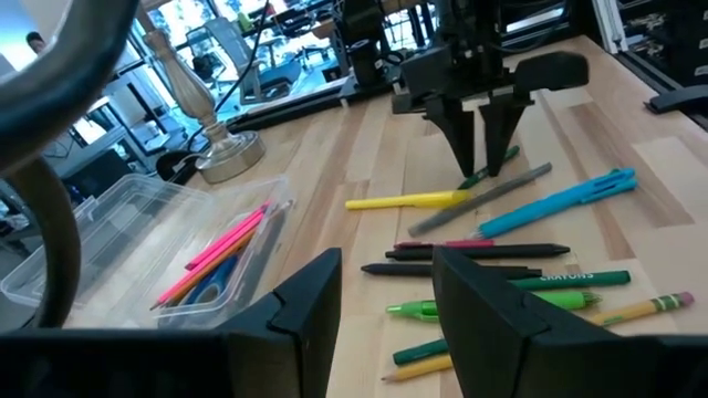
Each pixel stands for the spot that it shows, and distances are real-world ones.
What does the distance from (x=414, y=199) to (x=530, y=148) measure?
0.14 metres

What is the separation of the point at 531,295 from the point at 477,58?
0.955ft

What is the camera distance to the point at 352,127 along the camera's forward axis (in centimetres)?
61.2

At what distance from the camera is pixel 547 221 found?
29.6cm

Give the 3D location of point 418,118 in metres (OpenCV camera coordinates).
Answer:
(0.095, -0.127, 0.545)

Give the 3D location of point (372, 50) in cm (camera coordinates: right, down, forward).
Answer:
(2.9, -27.9, 65.5)

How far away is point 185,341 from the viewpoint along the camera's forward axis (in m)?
0.04

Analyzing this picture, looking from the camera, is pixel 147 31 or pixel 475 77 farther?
pixel 147 31

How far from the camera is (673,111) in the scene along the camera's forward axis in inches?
13.80

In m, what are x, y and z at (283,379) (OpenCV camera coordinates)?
(-0.011, 0.026, 0.052)

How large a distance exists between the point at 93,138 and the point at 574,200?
411.4cm

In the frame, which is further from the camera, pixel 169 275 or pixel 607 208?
pixel 169 275

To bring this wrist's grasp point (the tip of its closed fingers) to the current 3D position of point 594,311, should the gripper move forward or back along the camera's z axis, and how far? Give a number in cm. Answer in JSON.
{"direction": "forward", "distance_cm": 11.5}

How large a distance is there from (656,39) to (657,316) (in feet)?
1.71

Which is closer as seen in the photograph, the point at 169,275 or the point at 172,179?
the point at 169,275

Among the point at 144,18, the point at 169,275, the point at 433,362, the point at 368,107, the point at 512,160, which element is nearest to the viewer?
the point at 433,362

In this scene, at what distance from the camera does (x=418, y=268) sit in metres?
0.30

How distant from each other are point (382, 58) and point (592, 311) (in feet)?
1.89

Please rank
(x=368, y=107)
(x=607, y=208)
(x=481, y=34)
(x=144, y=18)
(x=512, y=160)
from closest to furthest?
(x=607, y=208)
(x=481, y=34)
(x=512, y=160)
(x=144, y=18)
(x=368, y=107)

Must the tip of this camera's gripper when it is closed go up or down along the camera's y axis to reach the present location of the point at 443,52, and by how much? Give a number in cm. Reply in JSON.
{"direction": "up", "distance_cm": 14.2}

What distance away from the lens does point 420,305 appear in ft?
0.87

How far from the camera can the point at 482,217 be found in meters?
0.33

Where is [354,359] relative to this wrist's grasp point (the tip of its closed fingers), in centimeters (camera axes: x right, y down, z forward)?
(-1.2, 9.5, 14.8)

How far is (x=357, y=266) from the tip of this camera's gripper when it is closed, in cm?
22.9

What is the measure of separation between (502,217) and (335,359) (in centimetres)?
17.8

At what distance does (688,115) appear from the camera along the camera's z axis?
338 mm

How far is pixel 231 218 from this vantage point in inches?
19.77
